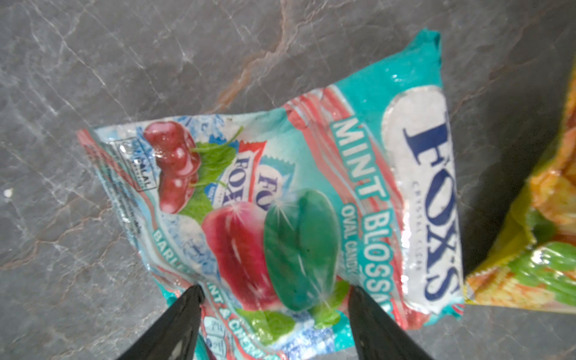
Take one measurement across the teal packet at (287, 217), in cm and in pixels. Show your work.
True size ≈ 13.0 cm
Endpoints: (142, 260), (454, 169)
Apparent size = sqrt((454 - 142)^2 + (260 - 169)^2) = 325 px
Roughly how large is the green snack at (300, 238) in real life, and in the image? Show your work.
True size ≈ 4.4 cm
Endpoints: (294, 198), (312, 306)
Apparent size = sqrt((312 - 294)^2 + (306 - 198)^2) = 109 px
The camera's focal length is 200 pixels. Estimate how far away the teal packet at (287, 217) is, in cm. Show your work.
Distance = focal length * true size / apparent size = 200 * 13.0 / 325 = 8.0 cm
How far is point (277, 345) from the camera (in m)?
0.089
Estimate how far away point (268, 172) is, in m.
0.074
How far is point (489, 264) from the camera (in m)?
0.101
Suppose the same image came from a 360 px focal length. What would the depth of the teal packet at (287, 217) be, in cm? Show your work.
Distance = focal length * true size / apparent size = 360 * 13.0 / 325 = 14.4 cm
